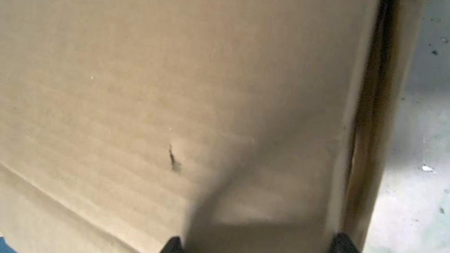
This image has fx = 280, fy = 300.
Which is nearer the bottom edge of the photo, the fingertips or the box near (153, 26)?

the fingertips

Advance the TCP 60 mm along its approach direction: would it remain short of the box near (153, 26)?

nope

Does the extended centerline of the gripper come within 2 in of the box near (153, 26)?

nope

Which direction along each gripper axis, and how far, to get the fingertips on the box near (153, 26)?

left by 36 mm, up by 62 mm, forward by 39 mm

